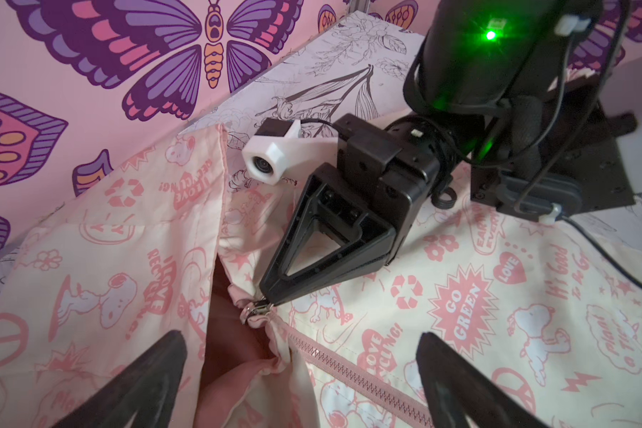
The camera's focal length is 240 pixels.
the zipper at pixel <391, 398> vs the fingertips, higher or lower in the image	lower
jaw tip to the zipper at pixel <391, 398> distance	13.3 centimetres
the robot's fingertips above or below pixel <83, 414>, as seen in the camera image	above
